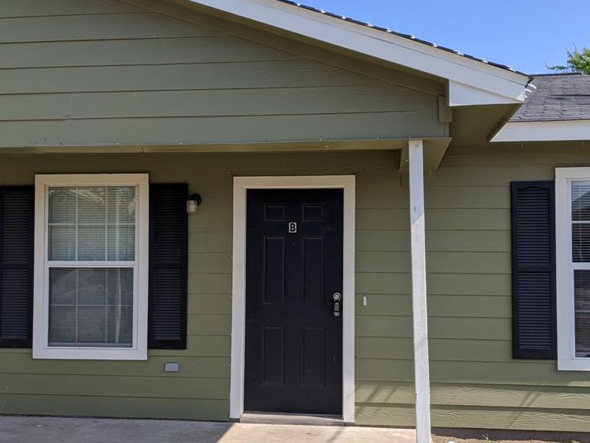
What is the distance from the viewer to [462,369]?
4.74m

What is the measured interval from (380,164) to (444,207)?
61cm

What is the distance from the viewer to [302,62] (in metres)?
3.79

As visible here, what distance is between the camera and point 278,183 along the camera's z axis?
4966mm

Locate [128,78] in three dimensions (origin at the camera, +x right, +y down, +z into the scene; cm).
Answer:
(-105, -89, 391)

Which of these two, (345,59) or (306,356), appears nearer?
(345,59)

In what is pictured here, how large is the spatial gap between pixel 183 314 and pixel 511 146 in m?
2.91

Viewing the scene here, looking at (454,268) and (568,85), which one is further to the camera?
(568,85)

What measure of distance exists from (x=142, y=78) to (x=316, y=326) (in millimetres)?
2289

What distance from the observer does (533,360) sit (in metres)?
4.67

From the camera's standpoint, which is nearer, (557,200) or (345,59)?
(345,59)

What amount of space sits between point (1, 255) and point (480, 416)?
4090mm

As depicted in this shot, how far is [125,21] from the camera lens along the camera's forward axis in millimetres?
3959

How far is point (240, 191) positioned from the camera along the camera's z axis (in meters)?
4.99

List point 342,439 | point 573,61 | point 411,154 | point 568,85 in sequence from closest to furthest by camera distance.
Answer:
point 411,154 → point 342,439 → point 568,85 → point 573,61

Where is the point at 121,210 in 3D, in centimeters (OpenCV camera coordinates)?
(-143, -9, 509)

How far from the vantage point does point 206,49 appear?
153 inches

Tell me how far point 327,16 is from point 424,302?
5.85 ft

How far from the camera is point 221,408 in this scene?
487 centimetres

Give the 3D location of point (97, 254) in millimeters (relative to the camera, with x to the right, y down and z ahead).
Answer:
(-1627, 279, 5084)

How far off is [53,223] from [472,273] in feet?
11.3

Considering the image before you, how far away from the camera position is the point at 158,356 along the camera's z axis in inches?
195

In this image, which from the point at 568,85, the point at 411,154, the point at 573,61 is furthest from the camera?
the point at 573,61
